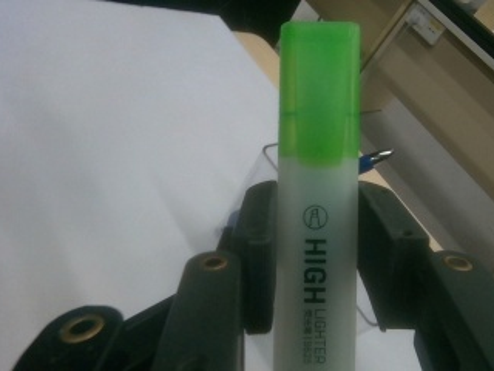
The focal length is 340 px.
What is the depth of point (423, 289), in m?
0.067
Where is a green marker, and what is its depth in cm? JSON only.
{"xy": [320, 45], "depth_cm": 7.9}
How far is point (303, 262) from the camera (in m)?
0.079
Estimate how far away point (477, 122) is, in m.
1.398
